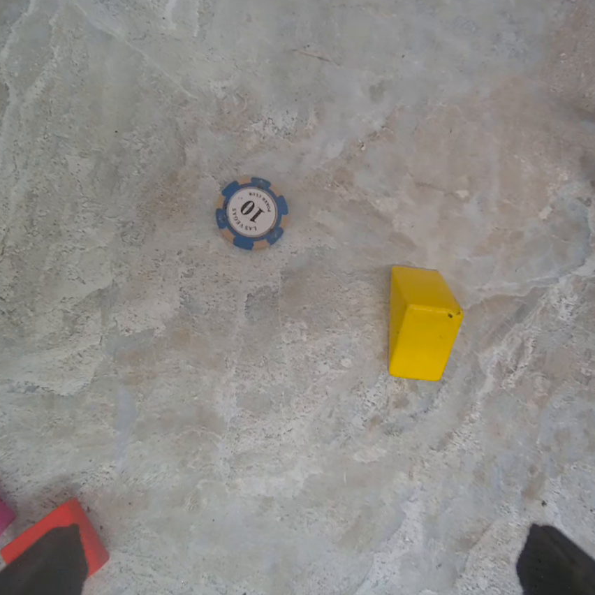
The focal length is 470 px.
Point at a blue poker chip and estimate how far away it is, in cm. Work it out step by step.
Position in the image: (253, 209)
Opposite edges: (225, 186), (277, 241)
Size in the image = sqrt((277 - 225)^2 + (241 - 186)^2) = 76 px
Real size: about 4.1 cm
Depth = focal length * real size / size in the image = 470 * 4.1 / 76 = 25.4 cm
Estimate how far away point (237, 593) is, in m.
0.21
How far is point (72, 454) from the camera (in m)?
0.22
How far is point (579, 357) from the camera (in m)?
0.27
